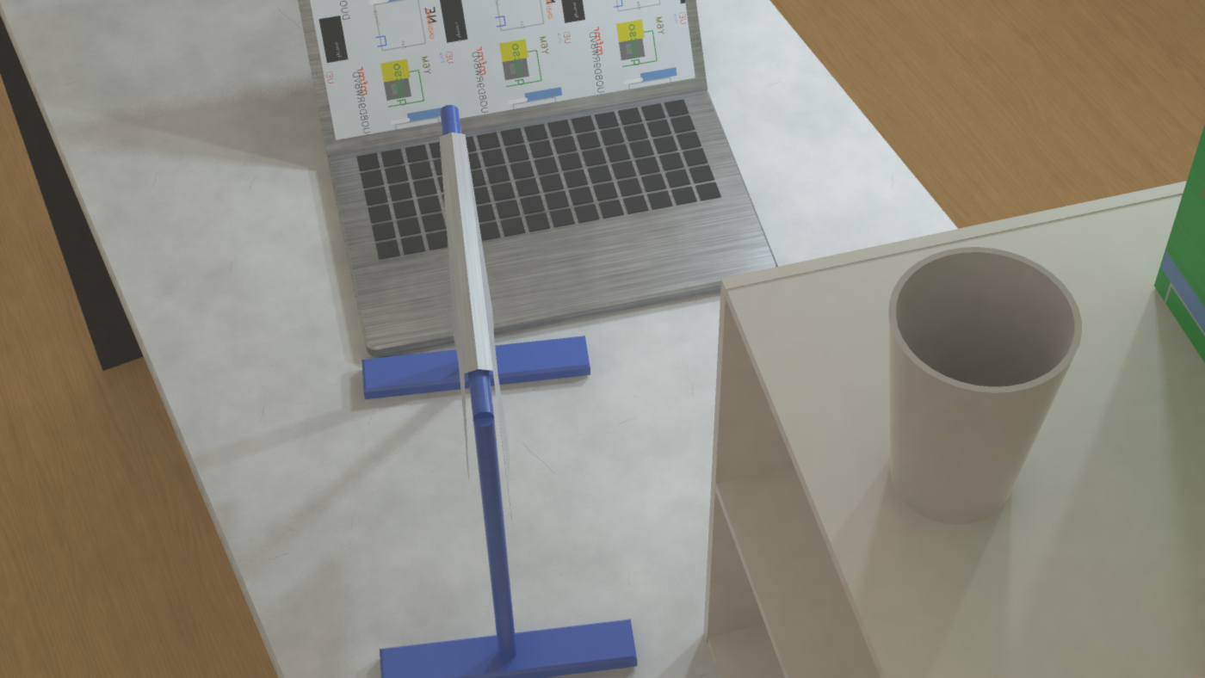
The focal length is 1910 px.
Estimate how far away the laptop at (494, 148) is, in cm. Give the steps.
Actual size ≈ 30.6 cm
Edges: (331, 180), (713, 107)
Size in the image = √((713 − 331)² + (180 − 107)²) = 389 px
Distance from the camera = focal length × actual size ÷ size in the image = 1910 × 30.6 ÷ 389 = 150.2 cm
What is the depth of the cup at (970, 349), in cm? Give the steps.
Actual size ≈ 12.5 cm
Edges: (901, 498), (1016, 253)
Size in the image = √((1016 − 901)² + (498 − 253)²) = 271 px
Distance from the camera = focal length × actual size ÷ size in the image = 1910 × 12.5 ÷ 271 = 88.1 cm
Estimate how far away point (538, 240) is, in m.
1.42
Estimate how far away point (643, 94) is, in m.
1.52
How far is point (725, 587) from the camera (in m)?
1.17
